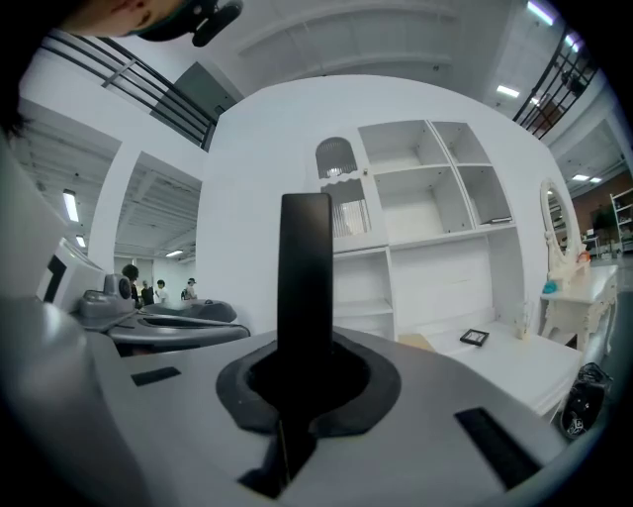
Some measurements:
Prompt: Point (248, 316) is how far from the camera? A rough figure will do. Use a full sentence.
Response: Relative to the camera, point (248, 316) sits at a depth of 101 cm.

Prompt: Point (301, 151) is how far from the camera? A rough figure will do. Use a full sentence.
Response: Relative to the camera, point (301, 151) sits at a depth of 106 cm.

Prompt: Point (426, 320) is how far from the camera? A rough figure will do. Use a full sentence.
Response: Relative to the camera, point (426, 320) sits at a depth of 67 cm.

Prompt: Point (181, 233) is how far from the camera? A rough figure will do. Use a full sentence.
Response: Relative to the camera, point (181, 233) sits at a depth of 331 cm.

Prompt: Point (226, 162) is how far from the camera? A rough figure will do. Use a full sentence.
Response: Relative to the camera, point (226, 162) sits at a depth of 136 cm.

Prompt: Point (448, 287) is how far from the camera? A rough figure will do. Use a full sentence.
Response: Relative to the camera, point (448, 287) sits at a depth of 66 cm.

